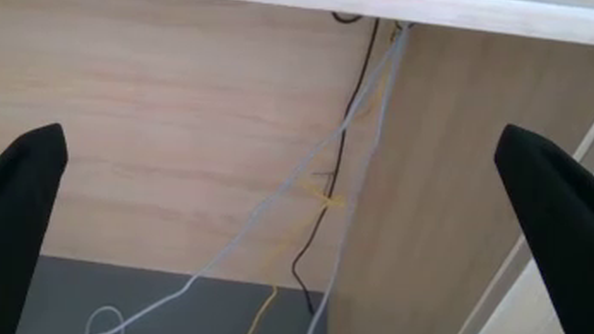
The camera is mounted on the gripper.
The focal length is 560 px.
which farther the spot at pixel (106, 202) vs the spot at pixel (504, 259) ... the spot at pixel (106, 202)
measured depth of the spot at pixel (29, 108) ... 0.94 meters
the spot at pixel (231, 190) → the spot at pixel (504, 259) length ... 0.67 meters
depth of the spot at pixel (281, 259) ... 1.18 meters
